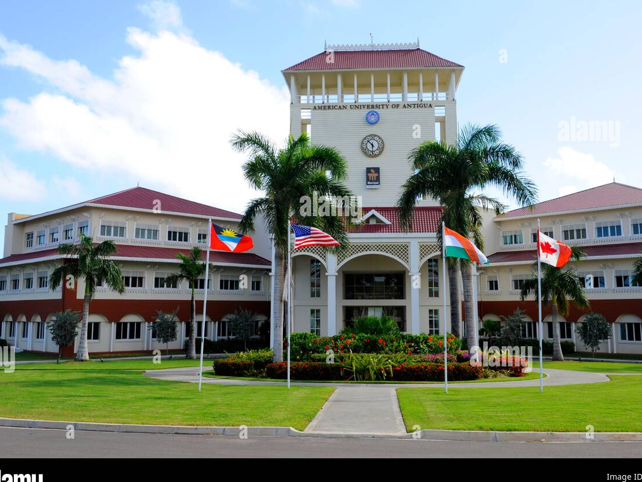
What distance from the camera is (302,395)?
1752 centimetres

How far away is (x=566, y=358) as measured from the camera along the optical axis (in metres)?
38.5

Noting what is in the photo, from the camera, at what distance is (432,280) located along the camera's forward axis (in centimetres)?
4000

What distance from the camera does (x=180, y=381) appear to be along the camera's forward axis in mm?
21761

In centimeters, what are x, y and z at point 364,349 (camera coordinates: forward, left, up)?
(2528, -186, -470)

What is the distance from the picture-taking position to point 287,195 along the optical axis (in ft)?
81.0

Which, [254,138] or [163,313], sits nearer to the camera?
[254,138]

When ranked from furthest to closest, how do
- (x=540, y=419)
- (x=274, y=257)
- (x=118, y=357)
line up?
(x=118, y=357)
(x=274, y=257)
(x=540, y=419)

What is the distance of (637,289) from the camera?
1543 inches

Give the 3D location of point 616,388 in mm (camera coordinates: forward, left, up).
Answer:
(19269, -9789, -4868)

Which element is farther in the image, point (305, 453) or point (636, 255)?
point (636, 255)

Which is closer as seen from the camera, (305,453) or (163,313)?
(305,453)

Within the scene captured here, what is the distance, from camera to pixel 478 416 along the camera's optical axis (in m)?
12.8

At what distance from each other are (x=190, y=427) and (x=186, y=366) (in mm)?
19481

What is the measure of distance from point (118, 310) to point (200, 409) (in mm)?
29031

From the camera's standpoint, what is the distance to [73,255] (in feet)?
120

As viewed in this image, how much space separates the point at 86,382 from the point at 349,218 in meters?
13.0

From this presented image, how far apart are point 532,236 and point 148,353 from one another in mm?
30685

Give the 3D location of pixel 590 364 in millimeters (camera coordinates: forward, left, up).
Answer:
(33451, -15527, -7087)

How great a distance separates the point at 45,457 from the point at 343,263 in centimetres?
2661

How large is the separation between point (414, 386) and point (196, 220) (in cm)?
3031

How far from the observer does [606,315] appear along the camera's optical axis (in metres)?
40.5
